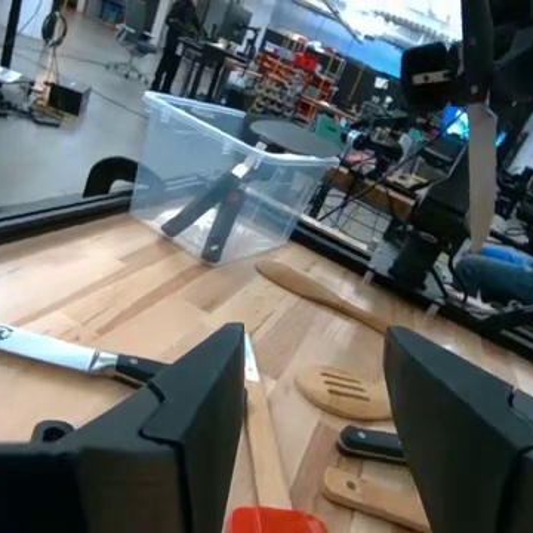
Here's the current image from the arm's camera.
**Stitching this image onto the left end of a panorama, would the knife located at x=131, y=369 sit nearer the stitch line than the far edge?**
no

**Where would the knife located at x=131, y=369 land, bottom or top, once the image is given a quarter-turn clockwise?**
top

